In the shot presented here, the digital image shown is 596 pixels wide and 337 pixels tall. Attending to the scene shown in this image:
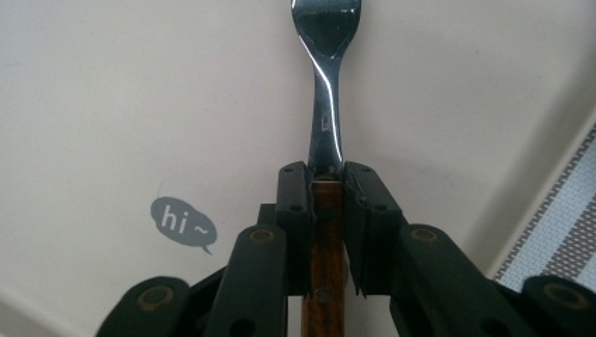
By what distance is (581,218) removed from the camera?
115 millimetres

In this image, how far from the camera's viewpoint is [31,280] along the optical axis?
14.9 cm

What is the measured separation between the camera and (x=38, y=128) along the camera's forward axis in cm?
14.0

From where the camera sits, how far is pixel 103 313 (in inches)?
5.72

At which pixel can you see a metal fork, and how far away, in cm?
[324,84], 9.5 cm

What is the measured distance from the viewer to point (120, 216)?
13.9 centimetres

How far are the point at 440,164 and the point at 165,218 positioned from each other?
0.118m

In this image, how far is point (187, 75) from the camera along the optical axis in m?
0.128

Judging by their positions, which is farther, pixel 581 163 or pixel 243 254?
pixel 581 163

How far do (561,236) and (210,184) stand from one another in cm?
14.1

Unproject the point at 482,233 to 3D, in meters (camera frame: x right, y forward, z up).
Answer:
(0.073, 0.120, -0.026)

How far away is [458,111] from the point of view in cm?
11.5

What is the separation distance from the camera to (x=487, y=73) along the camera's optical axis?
112 millimetres

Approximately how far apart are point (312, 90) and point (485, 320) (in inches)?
3.79

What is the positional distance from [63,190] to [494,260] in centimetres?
19.0

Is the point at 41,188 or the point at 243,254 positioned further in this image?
the point at 41,188

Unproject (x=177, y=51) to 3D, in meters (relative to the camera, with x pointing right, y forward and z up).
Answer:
(-0.050, 0.128, 0.049)

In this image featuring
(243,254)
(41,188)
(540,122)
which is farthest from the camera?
(41,188)

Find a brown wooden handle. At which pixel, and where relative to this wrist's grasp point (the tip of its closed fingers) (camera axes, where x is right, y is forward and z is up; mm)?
[324, 246], offset (-1, -25, -16)
